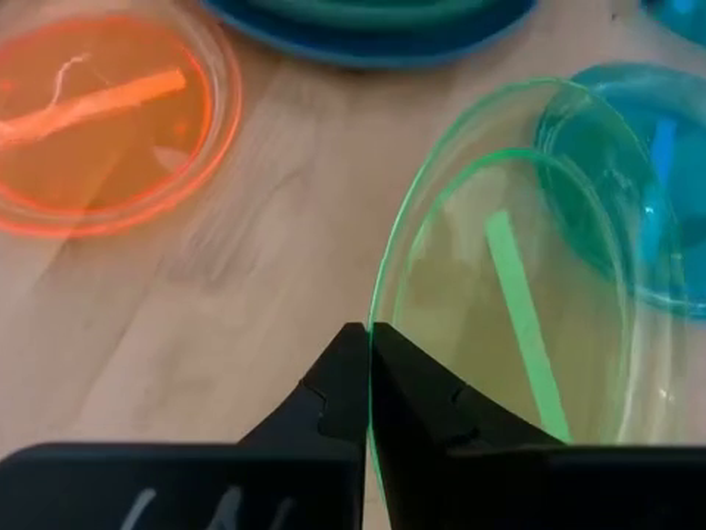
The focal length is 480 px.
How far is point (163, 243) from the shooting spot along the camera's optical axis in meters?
0.221

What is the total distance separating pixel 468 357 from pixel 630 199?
13.1 centimetres

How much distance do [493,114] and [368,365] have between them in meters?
0.228

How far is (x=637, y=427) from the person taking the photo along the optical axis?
0.751ft

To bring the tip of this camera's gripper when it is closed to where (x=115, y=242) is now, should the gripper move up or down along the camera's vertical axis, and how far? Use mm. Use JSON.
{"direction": "up", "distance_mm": 31}

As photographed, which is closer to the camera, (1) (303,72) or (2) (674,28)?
(1) (303,72)

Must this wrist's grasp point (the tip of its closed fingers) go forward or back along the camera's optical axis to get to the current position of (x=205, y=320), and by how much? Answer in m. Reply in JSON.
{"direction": "forward", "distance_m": 0.102}

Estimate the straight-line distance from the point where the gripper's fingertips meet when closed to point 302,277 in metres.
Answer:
0.121

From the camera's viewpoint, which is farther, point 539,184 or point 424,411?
point 539,184

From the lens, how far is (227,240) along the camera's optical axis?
227 millimetres

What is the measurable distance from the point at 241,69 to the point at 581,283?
0.214 m

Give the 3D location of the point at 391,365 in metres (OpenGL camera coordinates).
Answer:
(0.007, -0.017, -0.082)

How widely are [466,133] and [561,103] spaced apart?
58mm

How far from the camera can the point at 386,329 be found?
103mm

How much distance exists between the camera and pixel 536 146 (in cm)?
26.8

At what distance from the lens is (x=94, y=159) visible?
9.03 inches

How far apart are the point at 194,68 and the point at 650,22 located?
30.2 cm

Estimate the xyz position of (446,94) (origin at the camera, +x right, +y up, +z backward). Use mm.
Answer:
(53, 98, -280)

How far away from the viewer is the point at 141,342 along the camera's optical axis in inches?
8.04

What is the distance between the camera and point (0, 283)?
20.2 centimetres

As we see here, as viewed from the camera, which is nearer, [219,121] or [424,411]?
[424,411]

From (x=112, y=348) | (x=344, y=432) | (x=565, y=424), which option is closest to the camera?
(x=344, y=432)

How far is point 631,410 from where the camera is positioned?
232 mm

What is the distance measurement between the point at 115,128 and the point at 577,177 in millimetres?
246

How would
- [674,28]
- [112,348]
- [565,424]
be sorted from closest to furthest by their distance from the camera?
[112,348] < [565,424] < [674,28]

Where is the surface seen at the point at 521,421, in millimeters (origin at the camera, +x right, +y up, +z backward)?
(22, -21, -65)

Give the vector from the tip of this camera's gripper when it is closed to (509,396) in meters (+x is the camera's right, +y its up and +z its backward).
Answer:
(0.069, -0.041, -0.114)
